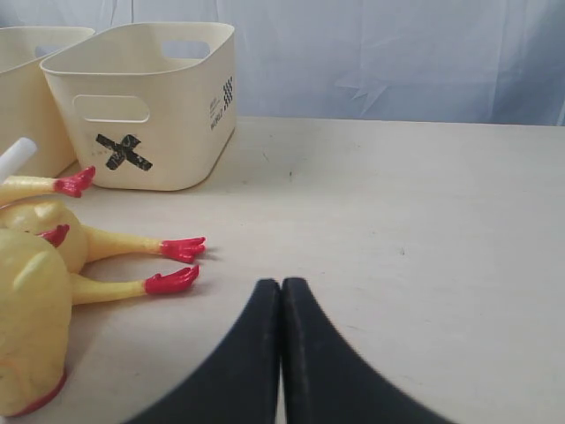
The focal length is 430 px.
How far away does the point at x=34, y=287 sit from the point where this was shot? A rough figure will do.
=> 240 mm
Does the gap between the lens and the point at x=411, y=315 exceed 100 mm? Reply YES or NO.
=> YES
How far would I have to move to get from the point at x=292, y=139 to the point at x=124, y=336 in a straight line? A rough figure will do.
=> 370 mm
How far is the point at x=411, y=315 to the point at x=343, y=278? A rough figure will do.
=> 64 mm
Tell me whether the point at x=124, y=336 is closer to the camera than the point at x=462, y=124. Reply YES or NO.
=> YES
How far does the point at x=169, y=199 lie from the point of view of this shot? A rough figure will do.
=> 501 mm
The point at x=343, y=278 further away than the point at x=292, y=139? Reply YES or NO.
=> NO
